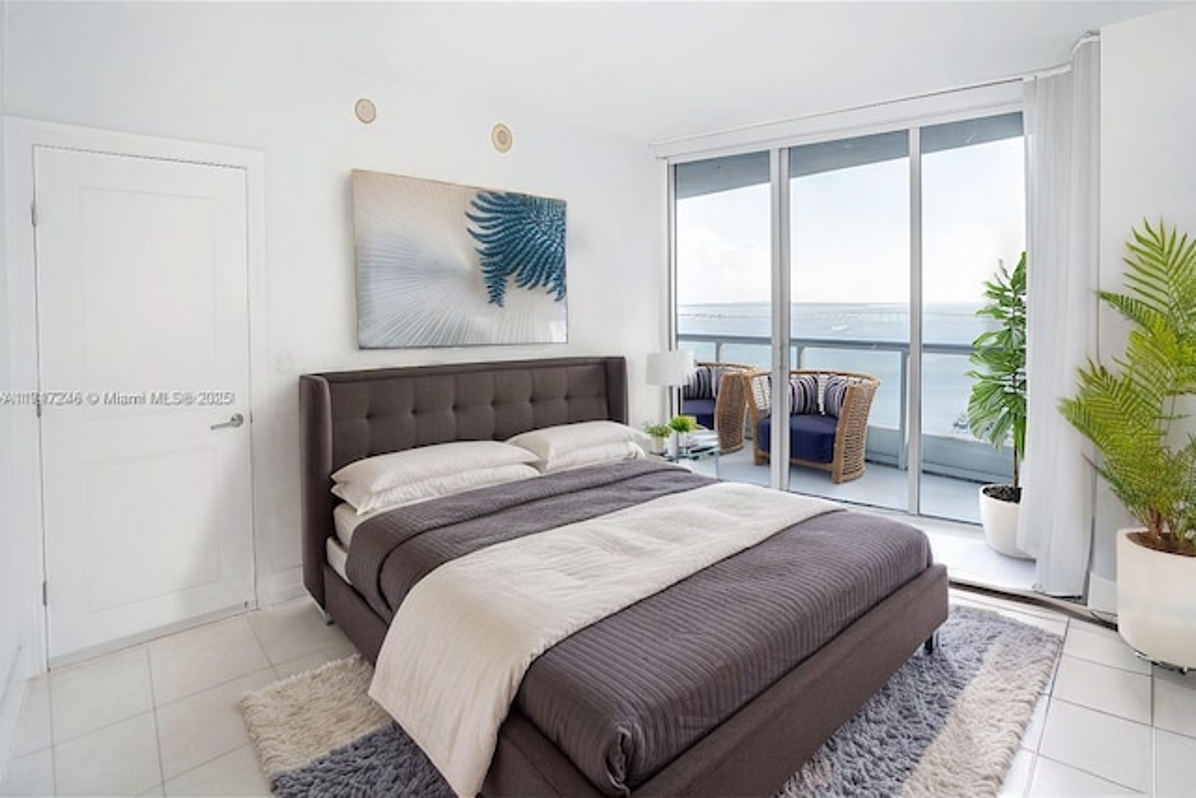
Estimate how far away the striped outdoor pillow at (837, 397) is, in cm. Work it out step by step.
Endpoints: (838, 375), (828, 416)
Actual span ~ 30.3 cm
Span in the image = sqrt((838 - 828)**2 + (416 - 375)**2) = 42 px
Focal length ~ 660 px
Distance from the camera = focal length * actual span / span in the image = 660 * 30.3 / 42 = 476.1 cm
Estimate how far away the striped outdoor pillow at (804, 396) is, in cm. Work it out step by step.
Endpoints: (806, 373), (806, 414)
Actual span ~ 29.4 cm
Span in the image = 414 - 373 = 41 px
Distance from the camera = focal length * actual span / span in the image = 660 * 29.4 / 41 = 473.3 cm
